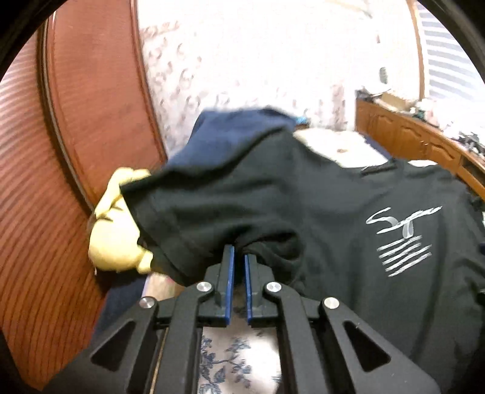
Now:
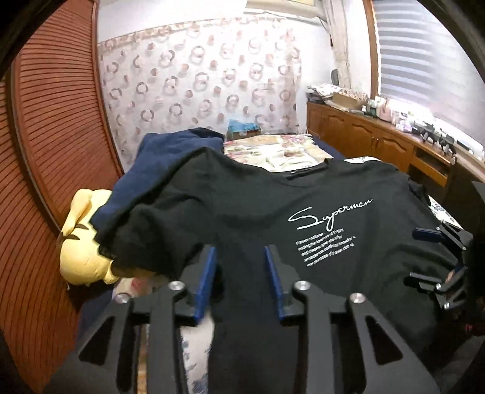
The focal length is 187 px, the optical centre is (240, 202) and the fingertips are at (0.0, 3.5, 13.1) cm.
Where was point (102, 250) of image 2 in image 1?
[139, 237]
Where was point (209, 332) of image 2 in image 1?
[273, 352]
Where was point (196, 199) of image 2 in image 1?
[279, 184]
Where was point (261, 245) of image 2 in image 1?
[344, 247]
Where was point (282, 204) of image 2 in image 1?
[359, 202]
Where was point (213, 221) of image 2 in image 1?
[297, 211]
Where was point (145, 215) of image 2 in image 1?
[208, 197]
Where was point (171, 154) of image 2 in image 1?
[239, 132]
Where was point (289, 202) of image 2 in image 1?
[365, 200]
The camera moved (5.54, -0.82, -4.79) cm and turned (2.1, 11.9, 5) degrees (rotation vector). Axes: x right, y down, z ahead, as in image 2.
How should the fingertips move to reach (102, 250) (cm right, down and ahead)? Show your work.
In image 1: (139, 237)
Lens distortion: too large to triangulate
Depth ≈ 20.4 cm
Right of the camera ≈ -19.4 cm
Down from the camera ≈ 6.9 cm
Offset = (right, down, depth) − fingertips = (-19.4, 6.9, 20.4) − (0.0, 3.5, 13.1) = (-19.4, 3.4, 7.3) cm
Between the fingers? no
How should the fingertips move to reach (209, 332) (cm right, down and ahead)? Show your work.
In image 1: (273, 352)
Lens distortion: too large to triangulate
Depth ≈ 16.2 cm
Right of the camera ≈ -3.3 cm
Down from the camera ≈ 13.9 cm
Offset = (right, down, depth) − fingertips = (-3.3, 13.9, 16.2) − (0.0, 3.5, 13.1) = (-3.3, 10.4, 3.1) cm
Between the fingers? no
